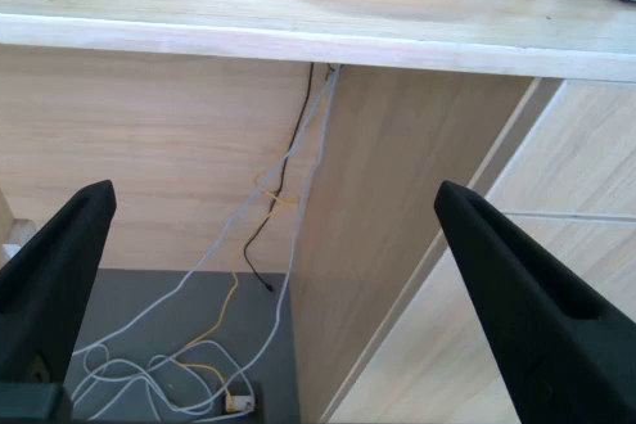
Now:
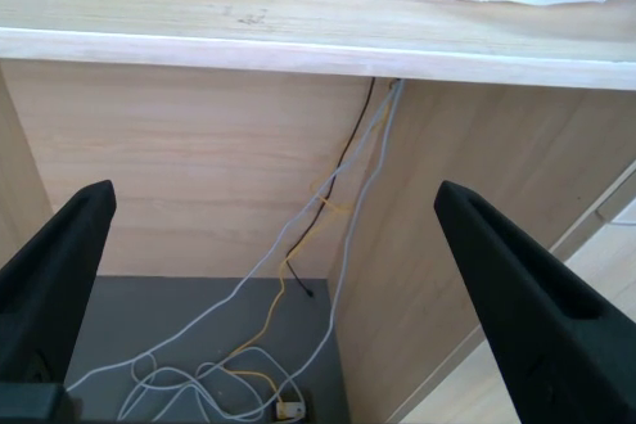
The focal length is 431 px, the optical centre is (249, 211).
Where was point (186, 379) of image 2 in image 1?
[137, 371]
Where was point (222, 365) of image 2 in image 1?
[175, 358]
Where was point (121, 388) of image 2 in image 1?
[72, 379]
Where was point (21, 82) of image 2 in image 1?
out of view
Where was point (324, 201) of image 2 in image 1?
[272, 194]
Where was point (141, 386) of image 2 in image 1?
[92, 377]
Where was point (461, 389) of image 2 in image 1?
[383, 383]
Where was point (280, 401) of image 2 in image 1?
[228, 394]
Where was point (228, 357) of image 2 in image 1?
[181, 350]
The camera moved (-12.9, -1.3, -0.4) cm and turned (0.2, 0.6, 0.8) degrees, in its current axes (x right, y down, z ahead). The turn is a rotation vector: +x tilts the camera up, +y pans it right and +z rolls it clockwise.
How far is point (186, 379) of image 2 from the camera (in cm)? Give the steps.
Same point in image 1: (137, 371)
Lens distortion: small
Corrected for the turn = (137, 371) rotated by (-0.2, -0.6, -0.8) degrees = (134, 375)
Disparity in x = 134 − 186 = -52 px
Pixels from centre = 134 − 249 = -115 px
Depth = (focal length × move right − pixels from centre × move ahead) ÷ disparity = (431 × (-12.9) − (-115) × (-0.4)) ÷ (-52) = (-5559.9 − 46) ÷ (-52) = -5605.9 ÷ (-52) = 107.8 cm
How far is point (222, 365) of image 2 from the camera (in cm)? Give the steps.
Same point in image 1: (175, 358)
Lens distortion: small
Corrected for the turn = (175, 358) rotated by (-0.2, -0.6, -0.8) degrees = (172, 361)
Disparity in x = 172 − 222 = -50 px
Pixels from centre = 172 − 249 = -77 px
Depth = (focal length × move right − pixels from centre × move ahead) ÷ disparity = (431 × (-12.9) − (-77) × (-0.4)) ÷ (-50) = (-5559.9 − 30.8) ÷ (-50) = -5590.7 ÷ (-50) = 111.8 cm
